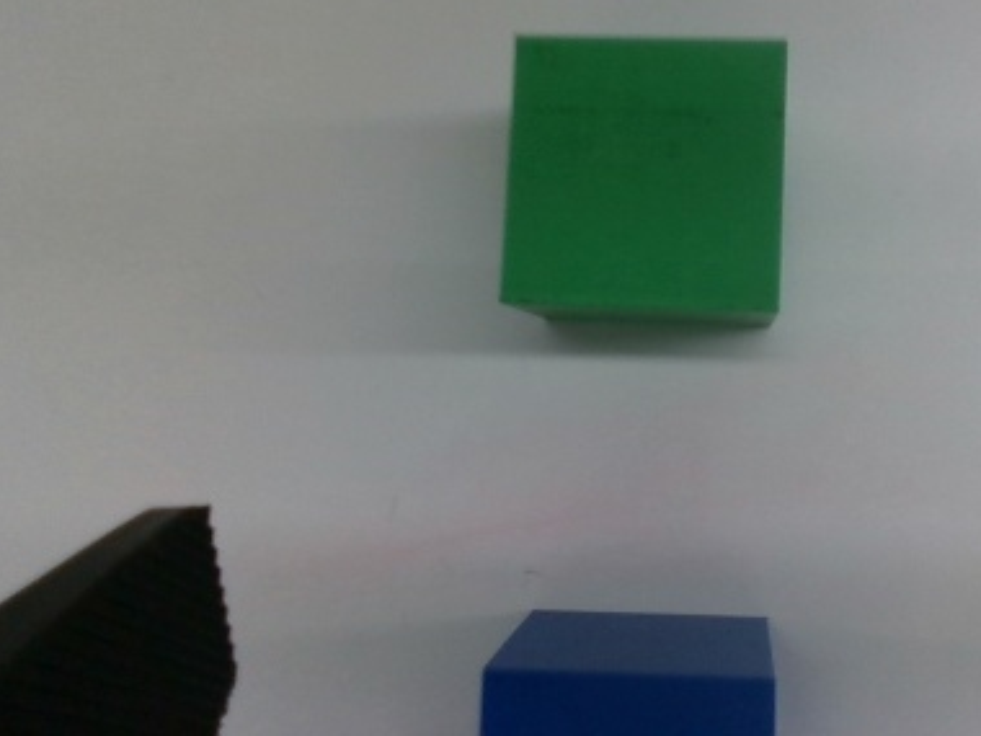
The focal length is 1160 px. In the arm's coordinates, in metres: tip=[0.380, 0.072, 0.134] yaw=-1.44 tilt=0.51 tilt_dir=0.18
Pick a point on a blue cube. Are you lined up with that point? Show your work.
Blue cube: pixel (628, 675)
Spot straight below the gripper: (687, 523)
Gap right in the image: about -0.011 m
Gap up in the image: about -0.022 m
Image right, in the arm's axes = (cos(yaw), sin(yaw)) = (cos(-1.44), sin(-1.44)) = (0.130, -0.991)
Image up, in the arm's axes = (-sin(yaw), cos(yaw)) = (0.991, 0.130)
Move = gap right * image right + gap up * image up = -0.011 * (0.130, -0.991) + (-0.022) * (0.991, 0.130) = (-0.023, 0.008) m
Target = tip + move = (0.380, 0.072) + (-0.023, 0.008) = (0.357, 0.080) m
Length of the move = sqrt((-0.023)^2 + 0.008^2) = 0.024 m
Lined up (within 0.02 m)? 0.024 >= 0.02, so no
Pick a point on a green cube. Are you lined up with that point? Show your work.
Green cube: pixel (649, 182)
Spot straight below the gripper: (687, 523)
Gap right in the image: about -0.006 m
Gap up in the image: about 0.061 m
Image right, in the arm's axes = (cos(yaw), sin(yaw)) = (cos(-1.44), sin(-1.44)) = (0.130, -0.991)
Image up, in the arm's axes = (-sin(yaw), cos(yaw)) = (0.991, 0.130)
Move = gap right * image right + gap up * image up = -0.006 * (0.130, -0.991) + 0.061 * (0.991, 0.130) = (0.060, 0.014) m
Target = tip + move = (0.380, 0.072) + (0.060, 0.014) = (0.440, 0.086) m
Length of the move = sqrt(0.060^2 + 0.014^2) = 0.062 m
Lined up (within 0.02 m)? 0.062 >= 0.02, so no
